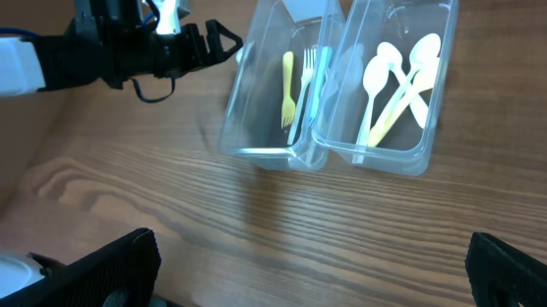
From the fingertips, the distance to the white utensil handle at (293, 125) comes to 415 millimetres.
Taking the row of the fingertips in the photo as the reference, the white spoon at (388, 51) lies above it.
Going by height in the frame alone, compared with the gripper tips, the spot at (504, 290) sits lower.
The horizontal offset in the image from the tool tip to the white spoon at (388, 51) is 113 millimetres right.
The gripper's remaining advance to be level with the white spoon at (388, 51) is 420 millimetres.
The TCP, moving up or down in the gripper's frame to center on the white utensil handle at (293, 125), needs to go 134 millimetres down.
